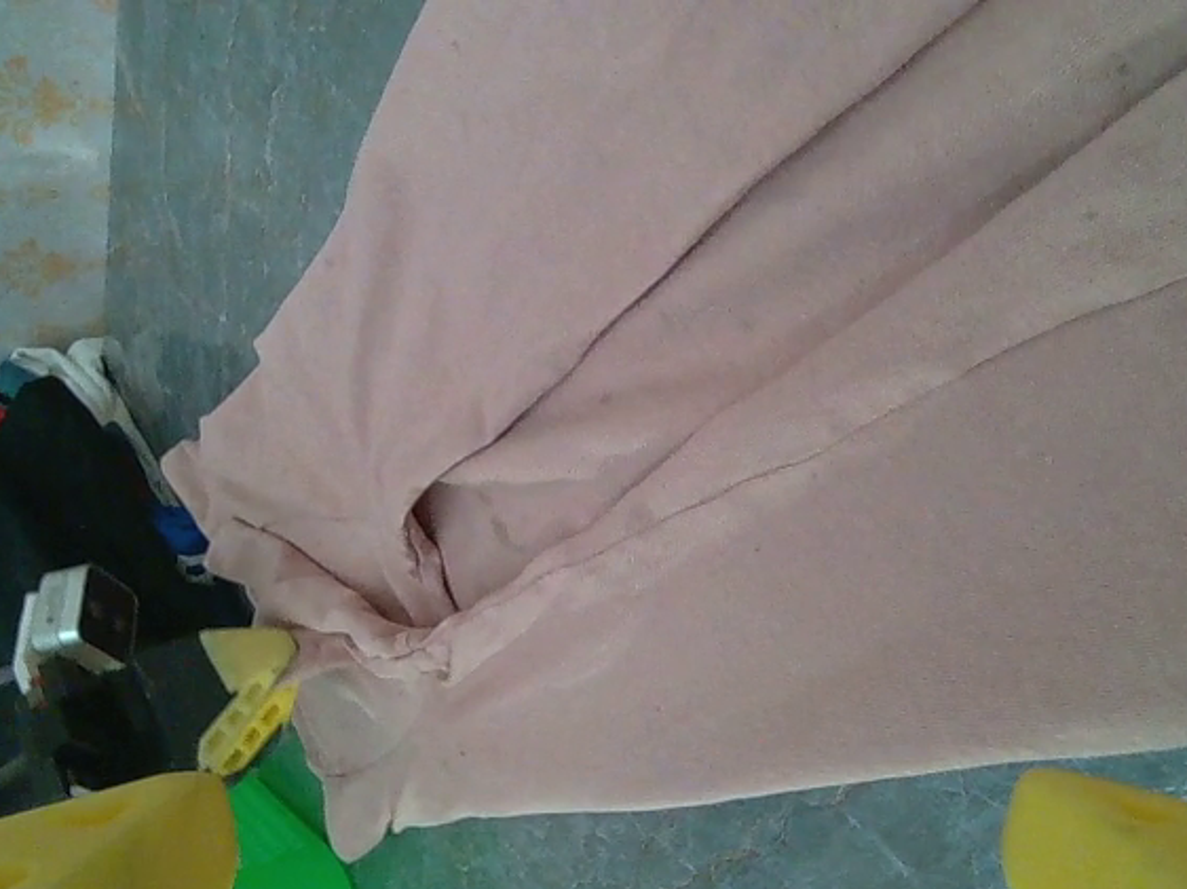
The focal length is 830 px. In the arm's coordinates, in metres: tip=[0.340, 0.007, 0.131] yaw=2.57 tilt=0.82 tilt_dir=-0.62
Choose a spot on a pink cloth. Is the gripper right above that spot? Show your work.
Pink cloth: at (763, 395)
Where the gripper would land: (1033, 519)
Offset right in the image ≈ -0.065 m
Offset up in the image ≈ 0.012 m
Image right, in the arm's axes = (cos(yaw), sin(yaw)) = (cos(2.57), sin(2.57)) = (-0.841, 0.541)
Image up, in the arm's axes = (-sin(yaw), cos(yaw)) = (-0.541, -0.841)
Move = offset right × image right + offset up × image up = -0.065 × (-0.841, 0.541) + 0.012 × (-0.541, -0.841) = (0.048, -0.045) m
Target = tip + move = (0.340, 0.007) + (0.048, -0.045) = (0.388, -0.038) m
Length of the move = √(0.048² + (-0.045)²) = 0.066 m
Lined up (within 0.02 m)? 0.066 ≥ 0.02, so no
